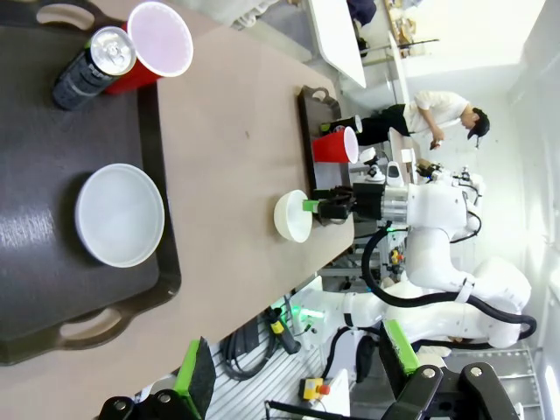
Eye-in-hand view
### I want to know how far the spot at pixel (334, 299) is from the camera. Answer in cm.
103.1 cm.

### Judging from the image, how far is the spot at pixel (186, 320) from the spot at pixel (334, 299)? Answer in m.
0.662 m.

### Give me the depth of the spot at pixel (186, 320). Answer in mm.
478 mm.

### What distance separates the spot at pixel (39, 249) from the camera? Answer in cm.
27.7 cm.

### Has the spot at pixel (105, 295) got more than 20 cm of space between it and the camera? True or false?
True.

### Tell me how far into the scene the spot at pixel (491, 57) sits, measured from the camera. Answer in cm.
378.5 cm.

